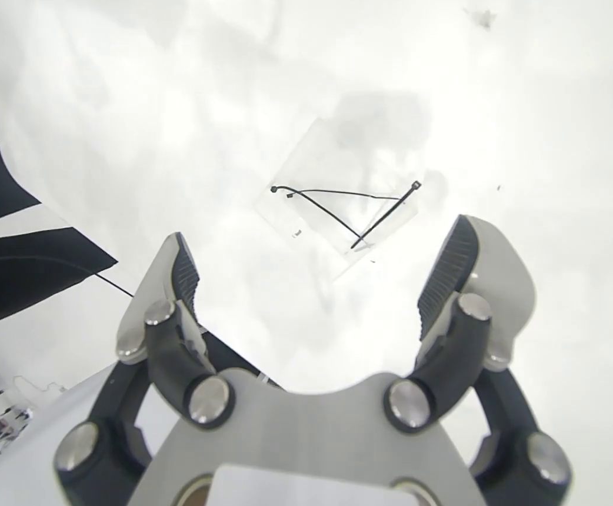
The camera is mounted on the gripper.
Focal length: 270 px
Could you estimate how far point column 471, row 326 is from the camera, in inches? 2.7in
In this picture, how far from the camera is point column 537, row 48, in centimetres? 13.6cm
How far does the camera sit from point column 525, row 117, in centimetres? 15.4cm
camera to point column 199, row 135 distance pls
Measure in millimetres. 246mm
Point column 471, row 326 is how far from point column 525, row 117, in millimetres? 167mm
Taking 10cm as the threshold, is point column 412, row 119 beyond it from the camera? yes
